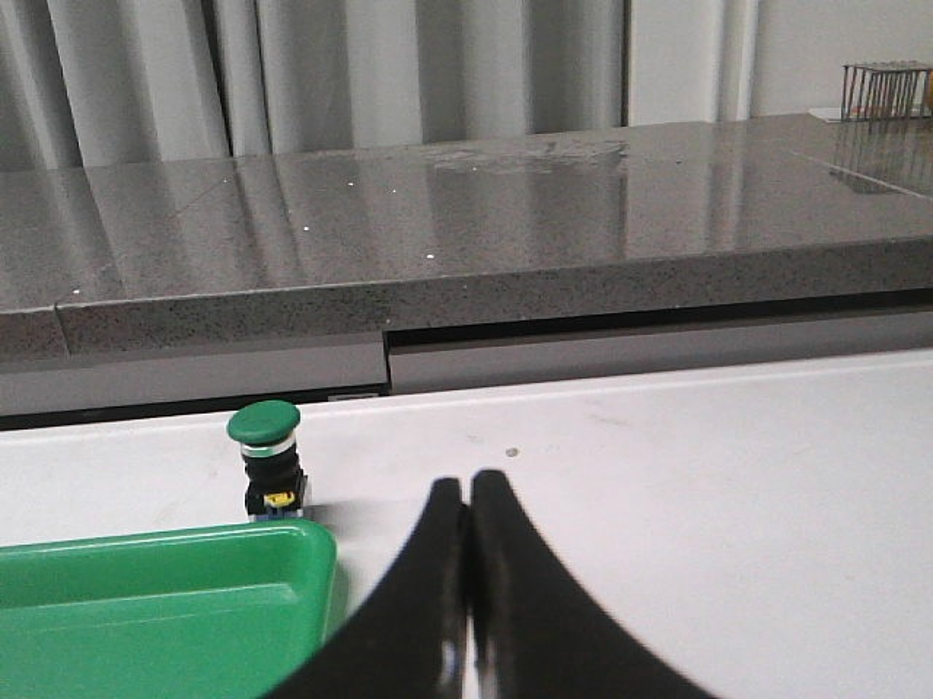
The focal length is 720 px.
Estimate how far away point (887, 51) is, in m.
1.116
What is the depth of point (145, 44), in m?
1.048
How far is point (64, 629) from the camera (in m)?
0.362
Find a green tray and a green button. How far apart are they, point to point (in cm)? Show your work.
Green tray: pixel (147, 605), depth: about 37.4 cm
Green button: pixel (267, 457), depth: about 38.3 cm
Gap in the image plane: about 9.4 cm
Depth gap = 38.3 - 37.4 = 0.9 cm
Straight-line distance = sqrt(gap in the image plane^2 + depth gap^2) = sqrt(9.4^2 + 0.9^2) = 9.4 cm
